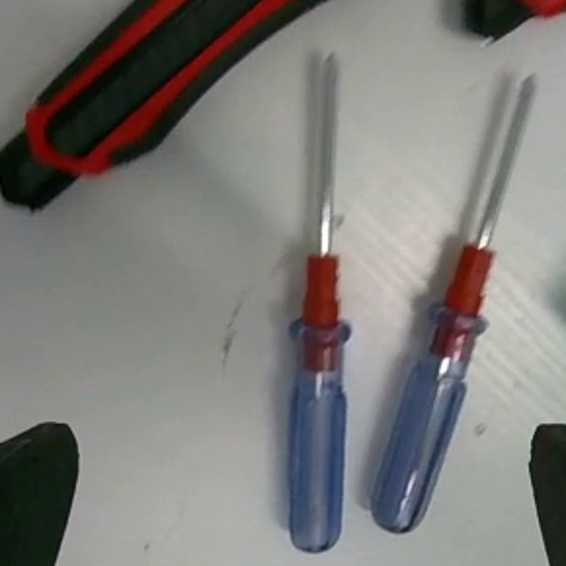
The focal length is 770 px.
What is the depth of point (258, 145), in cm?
24.0
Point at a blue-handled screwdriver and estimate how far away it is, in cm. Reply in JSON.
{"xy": [432, 399], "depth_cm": 25.7}
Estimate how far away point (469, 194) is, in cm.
25.5
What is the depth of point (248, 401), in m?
0.261
